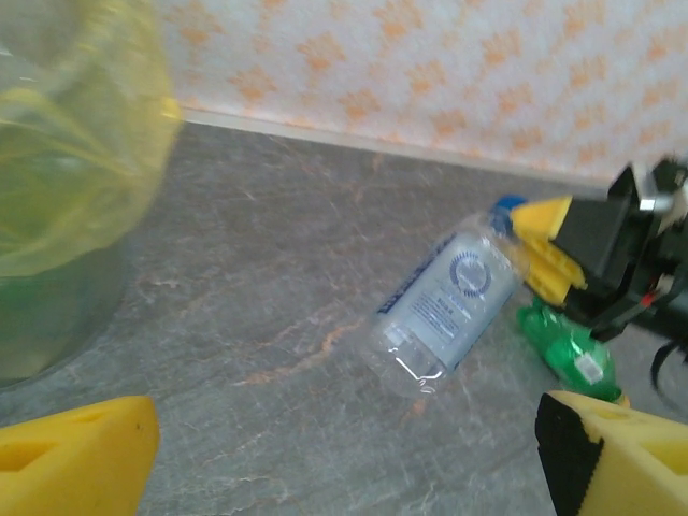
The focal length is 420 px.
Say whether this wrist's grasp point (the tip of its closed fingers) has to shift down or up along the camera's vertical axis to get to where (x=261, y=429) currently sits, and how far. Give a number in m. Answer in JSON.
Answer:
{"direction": "down", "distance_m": 0.116}

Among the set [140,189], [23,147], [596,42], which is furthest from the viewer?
[596,42]

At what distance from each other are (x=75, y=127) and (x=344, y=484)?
0.346 metres

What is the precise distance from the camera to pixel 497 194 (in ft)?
2.083

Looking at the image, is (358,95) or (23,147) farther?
(358,95)

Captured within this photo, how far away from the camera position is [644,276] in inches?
9.93

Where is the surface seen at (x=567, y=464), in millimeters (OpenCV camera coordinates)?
(44, 40, 81)

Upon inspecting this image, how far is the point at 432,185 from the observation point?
0.597 metres

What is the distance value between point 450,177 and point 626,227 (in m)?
0.366

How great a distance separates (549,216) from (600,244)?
0.112ft

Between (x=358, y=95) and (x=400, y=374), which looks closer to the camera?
(x=400, y=374)

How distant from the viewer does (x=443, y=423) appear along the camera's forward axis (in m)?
0.431

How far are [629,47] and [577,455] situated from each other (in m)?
0.647

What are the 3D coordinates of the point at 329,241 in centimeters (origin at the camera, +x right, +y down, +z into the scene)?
(-1.1, -2.0, 49.2)

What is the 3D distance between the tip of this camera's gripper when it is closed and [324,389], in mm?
327

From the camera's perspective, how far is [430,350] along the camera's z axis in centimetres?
24.8

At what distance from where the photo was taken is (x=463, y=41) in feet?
1.662

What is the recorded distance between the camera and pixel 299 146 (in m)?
0.549

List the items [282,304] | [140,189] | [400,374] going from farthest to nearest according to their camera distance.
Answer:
[282,304] > [400,374] > [140,189]

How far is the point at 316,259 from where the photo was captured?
47.5cm

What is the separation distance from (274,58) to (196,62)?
0.299ft

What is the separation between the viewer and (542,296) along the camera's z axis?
0.315 m

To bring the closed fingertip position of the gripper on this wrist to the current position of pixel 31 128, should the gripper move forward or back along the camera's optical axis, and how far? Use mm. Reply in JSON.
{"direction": "forward", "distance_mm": 43}

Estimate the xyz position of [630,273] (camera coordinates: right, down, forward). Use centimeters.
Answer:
(17.8, 0.9, 25.6)

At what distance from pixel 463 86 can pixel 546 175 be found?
0.816 ft

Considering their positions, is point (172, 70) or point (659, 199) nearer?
point (659, 199)

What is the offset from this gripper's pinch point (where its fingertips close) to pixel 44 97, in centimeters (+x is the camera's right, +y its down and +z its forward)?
(-9.7, -8.8, 4.3)
